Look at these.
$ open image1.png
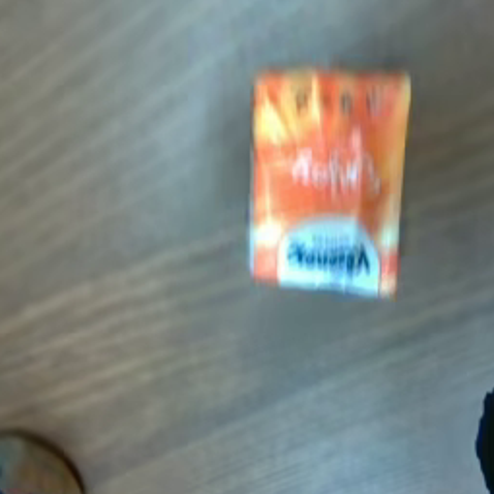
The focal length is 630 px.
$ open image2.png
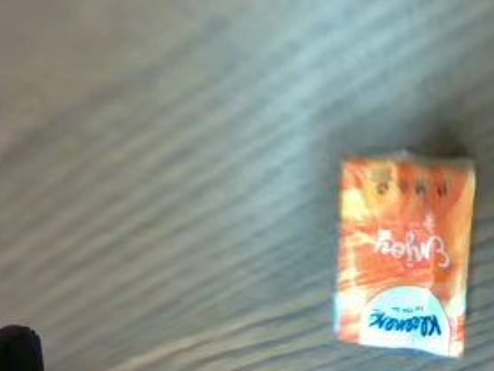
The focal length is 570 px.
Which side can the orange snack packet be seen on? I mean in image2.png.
right
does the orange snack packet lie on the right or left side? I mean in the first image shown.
right
